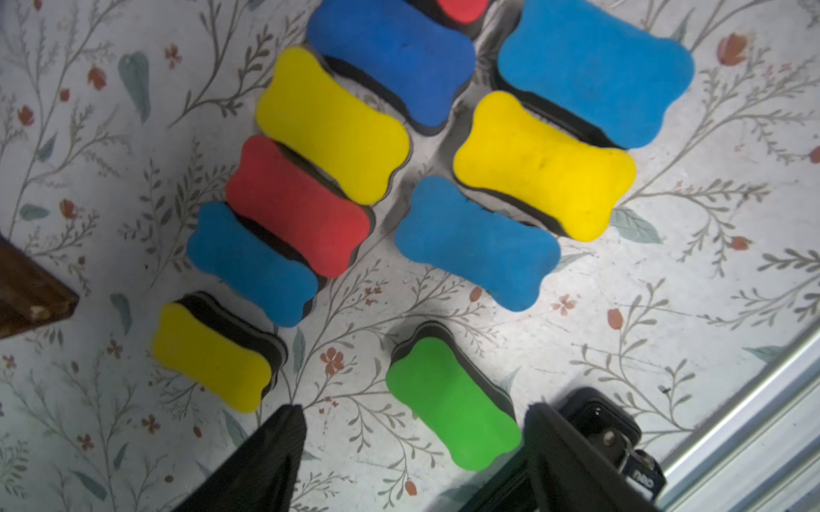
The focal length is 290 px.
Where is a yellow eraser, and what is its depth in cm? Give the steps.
Position in the image: (519, 158)
Edges: (471, 131), (615, 203)
Size in the image = sqrt((615 - 471)^2 + (203 - 131)^2) = 161 px
Actual size ≈ 6.6 cm
Distance from the camera = focal length * actual size / size in the image = 290 * 6.6 / 161 = 11.9 cm
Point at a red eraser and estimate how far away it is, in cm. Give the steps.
Position in the image: (320, 222)
Edges: (239, 165), (355, 251)
Size in the image = sqrt((355 - 239)^2 + (251 - 165)^2) = 144 px
Actual size ≈ 6.6 cm
Distance from the camera = focal length * actual size / size in the image = 290 * 6.6 / 144 = 13.3 cm
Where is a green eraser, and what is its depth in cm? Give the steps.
Position in the image: (434, 379)
Edges: (403, 342), (503, 453)
Size in the image = sqrt((503 - 403)^2 + (453 - 342)^2) = 149 px
Actual size ≈ 7.4 cm
Distance from the camera = focal length * actual size / size in the image = 290 * 7.4 / 149 = 14.4 cm
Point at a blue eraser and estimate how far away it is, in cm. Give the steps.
Position in the image: (468, 240)
Edges: (410, 210), (542, 278)
Size in the image = sqrt((542 - 410)^2 + (278 - 210)^2) = 148 px
Actual size ≈ 6.6 cm
Distance from the camera = focal length * actual size / size in the image = 290 * 6.6 / 148 = 12.9 cm
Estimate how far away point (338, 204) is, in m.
0.13
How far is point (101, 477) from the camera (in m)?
0.21
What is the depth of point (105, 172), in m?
0.17
